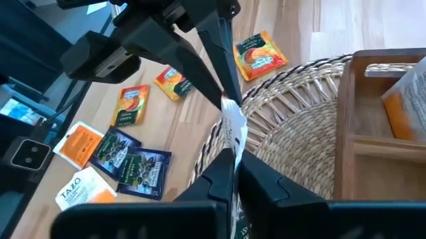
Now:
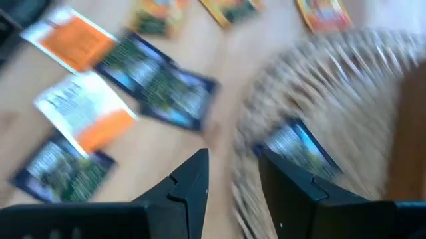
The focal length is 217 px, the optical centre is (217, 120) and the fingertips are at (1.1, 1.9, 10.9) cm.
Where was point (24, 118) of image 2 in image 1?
[51, 210]
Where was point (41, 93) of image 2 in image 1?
[60, 190]
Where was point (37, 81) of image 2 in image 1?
[58, 182]
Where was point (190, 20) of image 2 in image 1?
[151, 104]
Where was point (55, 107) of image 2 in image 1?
[65, 198]
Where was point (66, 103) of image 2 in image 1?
[71, 194]
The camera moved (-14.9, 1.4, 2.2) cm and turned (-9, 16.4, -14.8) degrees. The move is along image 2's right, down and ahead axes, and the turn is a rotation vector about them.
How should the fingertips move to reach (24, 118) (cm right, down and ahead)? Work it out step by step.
In image 1: (51, 210)
Lens distortion: small
Without the rotation = (51, 210) rotated by (9, -16.4, 14.8) degrees = (-88, 129)
Shift in x = -88 - 24 = -112 px
Pixels from centre = -88 - 217 = -305 px
Depth = (focal length * move right - pixels from centre * move ahead) / shift = (217 * (-14.9) - (-305) * 2.2) / (-112) = (-3233.3 - (-671)) / (-112) = -2562.3 / (-112) = 22.9 cm
Right of the camera ~ -20.7 cm
Down from the camera ~ -0.2 cm
Offset = (right, down, depth) - fingertips = (-20.7, -0.2, 22.9) - (1.1, 1.9, 10.9) = (-21.8, -2.1, 12.0) cm
Between the fingers? no
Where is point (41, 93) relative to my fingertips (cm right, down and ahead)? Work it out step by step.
In image 1: (60, 190)
Lens distortion: small
Without the rotation = (60, 190) rotated by (9, -16.4, 14.8) degrees = (-70, 107)
Shift in x = -70 - 41 = -111 px
Pixels from centre = -70 - 217 = -287 px
Depth = (focal length * move right - pixels from centre * move ahead) / shift = (217 * (-14.9) - (-287) * 2.2) / (-111) = (-3233.3 - (-631.4)) / (-111) = -2601.9 / (-111) = 23.4 cm
Right of the camera ~ -19.2 cm
Down from the camera ~ -2.9 cm
Offset = (right, down, depth) - fingertips = (-19.2, -2.9, 23.4) - (1.1, 1.9, 10.9) = (-20.3, -4.8, 12.5) cm
Between the fingers? no
